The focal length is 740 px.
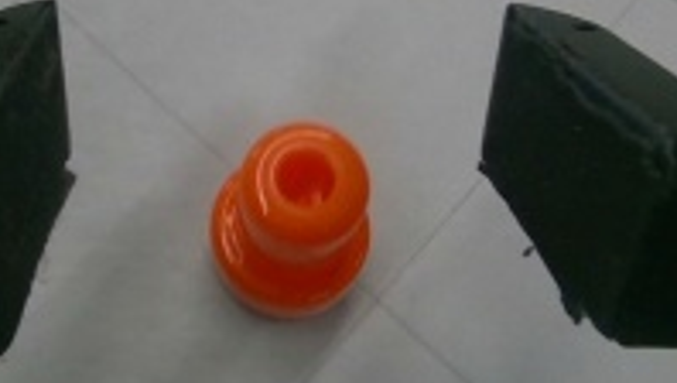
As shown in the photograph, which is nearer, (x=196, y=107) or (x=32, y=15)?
(x=32, y=15)

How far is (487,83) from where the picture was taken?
0.495 feet

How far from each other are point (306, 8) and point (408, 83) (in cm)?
2.6

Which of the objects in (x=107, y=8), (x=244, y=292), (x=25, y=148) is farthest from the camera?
(x=107, y=8)

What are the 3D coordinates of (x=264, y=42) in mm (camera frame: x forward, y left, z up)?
(146, 15, 30)

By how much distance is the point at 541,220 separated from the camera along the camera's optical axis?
0.102m

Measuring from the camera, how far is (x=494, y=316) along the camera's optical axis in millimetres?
136

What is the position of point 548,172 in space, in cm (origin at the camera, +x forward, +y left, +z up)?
(10.0, -2.6, 0.3)

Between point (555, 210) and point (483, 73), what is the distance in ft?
0.192

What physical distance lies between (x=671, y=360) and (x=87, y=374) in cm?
9.9

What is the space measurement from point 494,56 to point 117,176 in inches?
3.08

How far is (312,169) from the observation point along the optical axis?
11.0 cm

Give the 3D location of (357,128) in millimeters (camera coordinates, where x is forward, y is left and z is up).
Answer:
(143, -3, 12)

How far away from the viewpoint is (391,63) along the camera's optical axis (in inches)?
5.87

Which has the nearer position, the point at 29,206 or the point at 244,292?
the point at 29,206

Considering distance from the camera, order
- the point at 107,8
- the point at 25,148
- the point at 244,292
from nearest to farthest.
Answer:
1. the point at 25,148
2. the point at 244,292
3. the point at 107,8

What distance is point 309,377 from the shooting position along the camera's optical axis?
0.127 meters

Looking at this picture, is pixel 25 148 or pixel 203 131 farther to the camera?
pixel 203 131

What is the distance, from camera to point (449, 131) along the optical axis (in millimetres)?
146

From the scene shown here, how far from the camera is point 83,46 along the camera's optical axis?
0.457ft

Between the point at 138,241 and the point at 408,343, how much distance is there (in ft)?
0.163

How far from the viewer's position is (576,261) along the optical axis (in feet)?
0.315

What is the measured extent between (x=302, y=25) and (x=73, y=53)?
0.046m
